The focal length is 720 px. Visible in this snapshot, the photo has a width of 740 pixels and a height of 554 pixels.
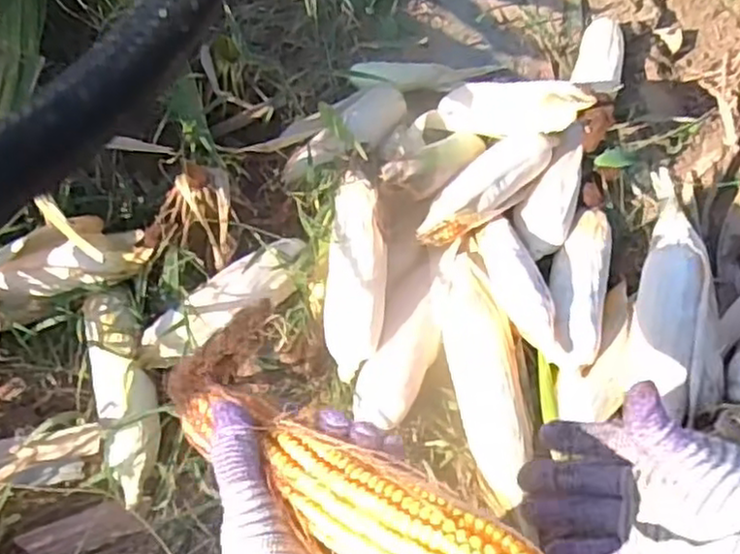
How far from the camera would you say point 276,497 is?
14.59 inches

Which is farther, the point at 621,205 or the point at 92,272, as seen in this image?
the point at 621,205

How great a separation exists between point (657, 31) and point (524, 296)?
535 mm

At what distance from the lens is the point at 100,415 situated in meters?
0.697

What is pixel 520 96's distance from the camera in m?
0.823

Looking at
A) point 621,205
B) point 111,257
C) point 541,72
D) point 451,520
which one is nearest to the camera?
point 451,520

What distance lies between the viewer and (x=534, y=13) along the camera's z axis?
3.419 ft

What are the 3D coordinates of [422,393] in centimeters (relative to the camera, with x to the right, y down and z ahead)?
(5.3, 11.9, 73.5)

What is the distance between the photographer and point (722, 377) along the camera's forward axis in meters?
0.711

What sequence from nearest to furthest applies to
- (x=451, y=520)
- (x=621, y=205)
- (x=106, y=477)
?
1. (x=451, y=520)
2. (x=106, y=477)
3. (x=621, y=205)

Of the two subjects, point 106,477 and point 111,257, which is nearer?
point 106,477

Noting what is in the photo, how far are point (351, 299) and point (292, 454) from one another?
1.165 feet

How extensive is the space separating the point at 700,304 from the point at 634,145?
278 mm

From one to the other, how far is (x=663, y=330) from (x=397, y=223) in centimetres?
28.7

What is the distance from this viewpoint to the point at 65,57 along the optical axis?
0.893 m

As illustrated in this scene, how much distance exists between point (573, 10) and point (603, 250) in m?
0.447

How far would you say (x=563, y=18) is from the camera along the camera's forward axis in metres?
1.036

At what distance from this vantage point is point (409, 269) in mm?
787

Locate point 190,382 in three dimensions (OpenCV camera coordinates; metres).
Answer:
(-0.107, 0.063, 0.426)

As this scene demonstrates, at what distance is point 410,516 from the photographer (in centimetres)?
35.2

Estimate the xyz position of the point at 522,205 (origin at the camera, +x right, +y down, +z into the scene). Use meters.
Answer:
(0.166, -0.078, 0.786)

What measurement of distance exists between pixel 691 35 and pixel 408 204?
0.565 meters

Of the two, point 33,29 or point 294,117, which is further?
point 294,117
